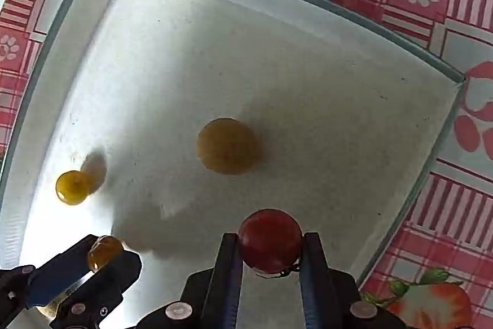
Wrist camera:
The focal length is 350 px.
Q: In the picture, is the white tray at 159,43 further left or further right than the red tomato at 269,235?
A: left
Q: To reach the red tomato at 269,235, which vertical direction in the picture must the white tray at 159,43 travel?
A: down
Q: Taking the red tomato at 269,235 as the reference, is the white tray at 159,43 farther or closer from the camera's point of view?
A: farther
